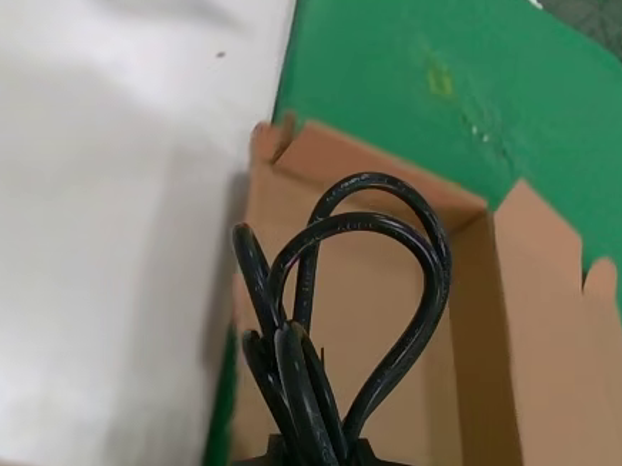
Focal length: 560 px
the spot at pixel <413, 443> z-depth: 38.0 centimetres.
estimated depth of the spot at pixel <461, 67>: 66.4 centimetres.
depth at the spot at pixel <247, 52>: 50.0 centimetres.
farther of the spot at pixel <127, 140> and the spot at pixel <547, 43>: The spot at pixel <547, 43>.
